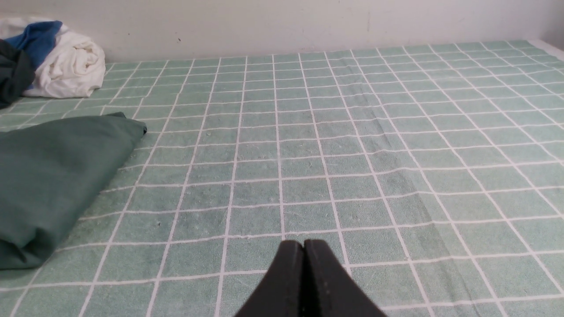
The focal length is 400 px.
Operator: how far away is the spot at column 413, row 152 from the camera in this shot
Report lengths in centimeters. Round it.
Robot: 44 centimeters
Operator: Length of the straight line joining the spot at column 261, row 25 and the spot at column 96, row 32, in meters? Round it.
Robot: 0.30 meters
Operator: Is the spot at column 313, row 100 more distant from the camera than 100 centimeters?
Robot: no
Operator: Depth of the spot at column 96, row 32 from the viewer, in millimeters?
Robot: 720 millimeters
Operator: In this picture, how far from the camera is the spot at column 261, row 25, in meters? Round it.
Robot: 0.73 meters
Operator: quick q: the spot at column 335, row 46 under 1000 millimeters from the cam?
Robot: yes
